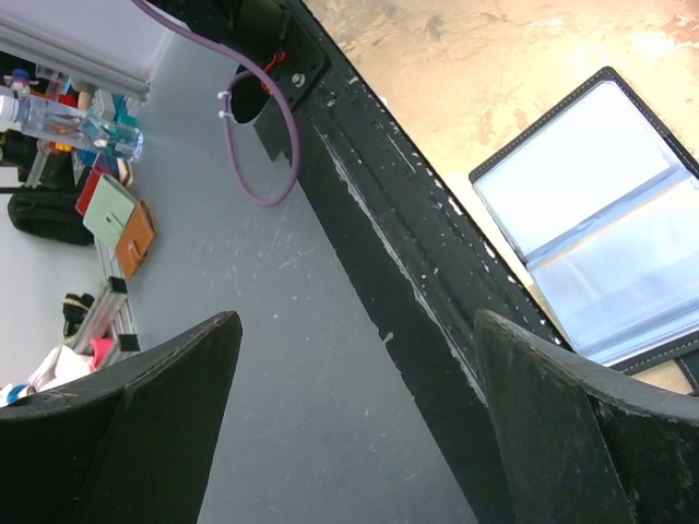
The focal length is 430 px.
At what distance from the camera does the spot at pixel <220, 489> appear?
46.7 centimeters.
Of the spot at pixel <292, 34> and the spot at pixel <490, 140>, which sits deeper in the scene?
The spot at pixel <292, 34>.
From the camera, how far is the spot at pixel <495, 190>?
27.5 centimeters.
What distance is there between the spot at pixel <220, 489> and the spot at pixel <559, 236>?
43.3 centimeters.
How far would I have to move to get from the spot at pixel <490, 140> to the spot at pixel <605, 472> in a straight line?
26.6 centimeters.
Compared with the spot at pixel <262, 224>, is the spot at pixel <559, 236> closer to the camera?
Yes.
